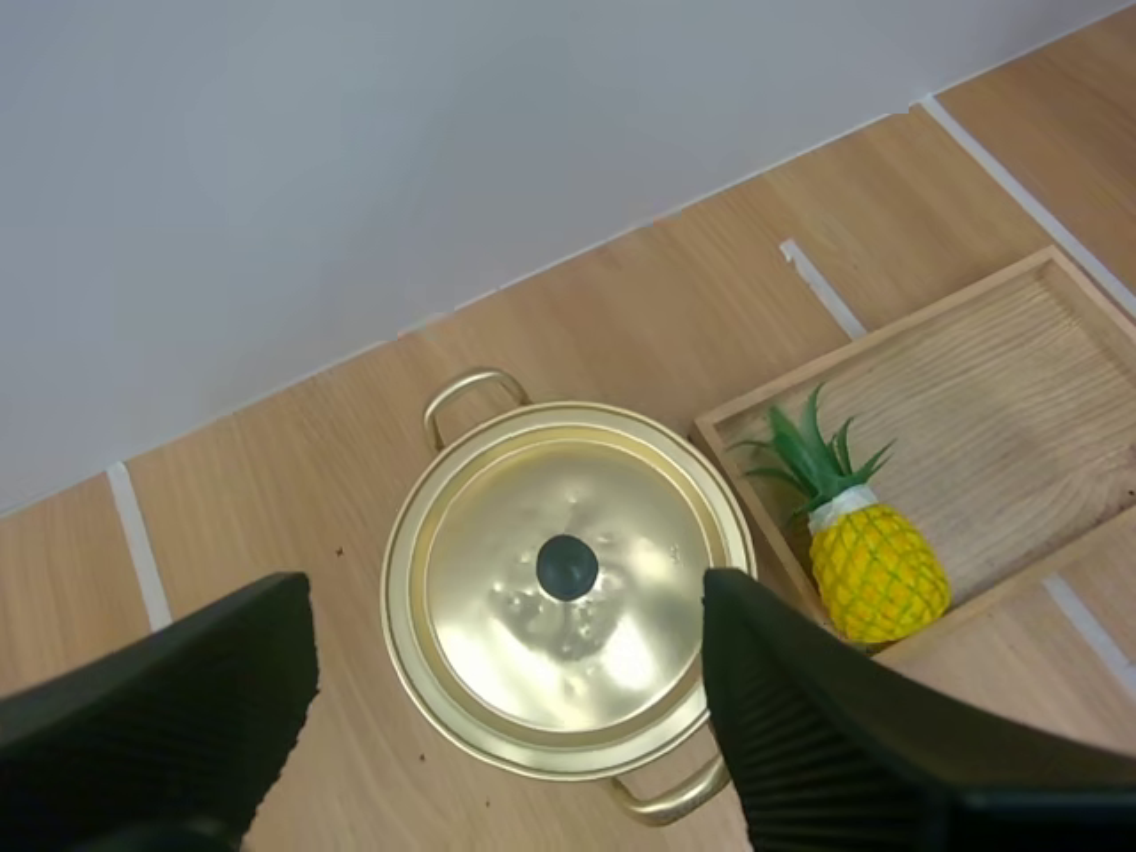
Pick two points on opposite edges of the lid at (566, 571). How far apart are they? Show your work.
Real size ~ 17.1 cm
Opposite edges: (501, 769), (620, 409)
Apparent size = sqrt((620 - 501)**2 + (769 - 409)**2) = 379 px
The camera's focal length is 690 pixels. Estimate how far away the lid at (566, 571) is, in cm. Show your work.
Distance from the camera = focal length * real size / apparent size = 690 * 17.1 / 379 = 31.1 cm
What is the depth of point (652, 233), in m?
0.475
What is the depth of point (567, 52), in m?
0.316
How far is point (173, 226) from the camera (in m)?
0.297
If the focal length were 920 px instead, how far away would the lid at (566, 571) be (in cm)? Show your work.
Distance from the camera = focal length * real size / apparent size = 920 * 17.1 / 379 = 41.5 cm
